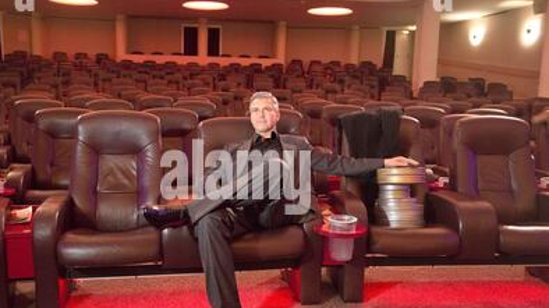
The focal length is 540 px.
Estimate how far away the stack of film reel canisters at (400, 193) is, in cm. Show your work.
Edge pixels: (400, 166), (400, 228)
Real span ~ 31.1 cm
Span in pixels = 228 - 166 = 62 px
Distance = focal length * real span / span in pixels = 540 * 31.1 / 62 = 270.9 cm
